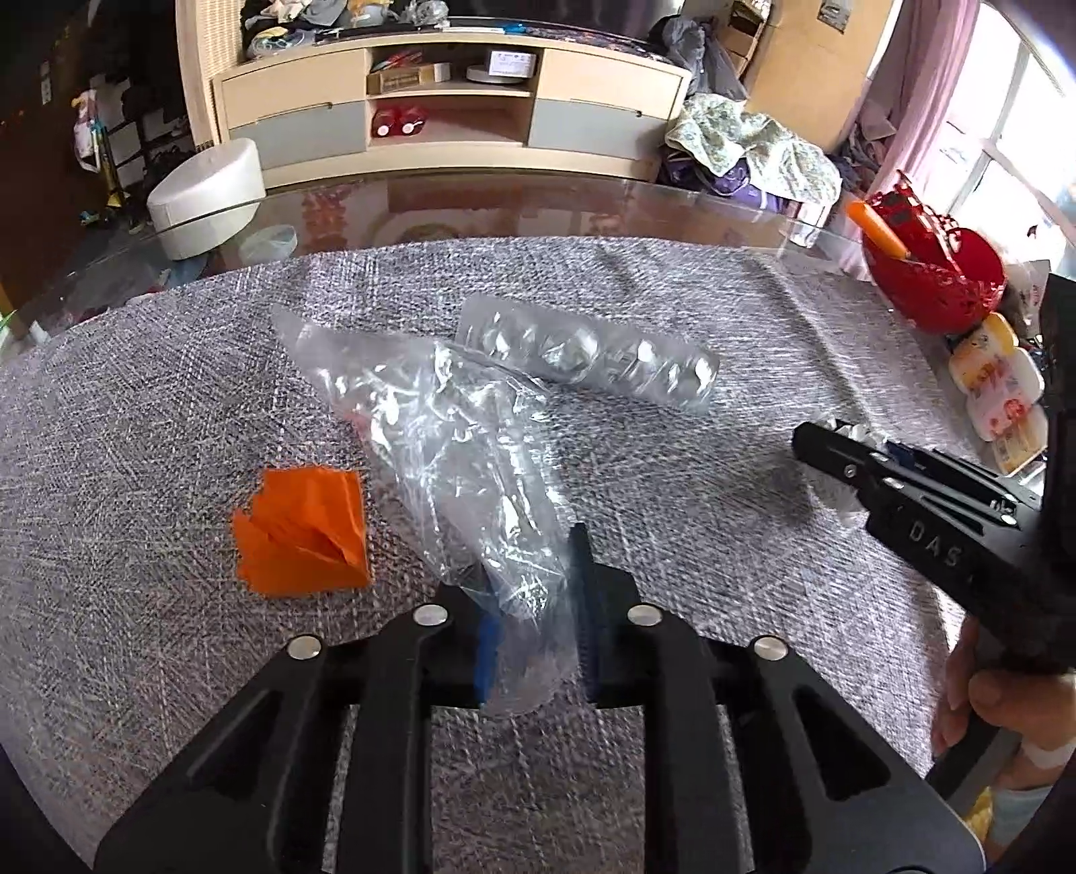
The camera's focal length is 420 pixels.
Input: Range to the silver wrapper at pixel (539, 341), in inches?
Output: 6.4 in
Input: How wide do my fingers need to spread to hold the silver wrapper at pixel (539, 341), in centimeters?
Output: 2.8 cm
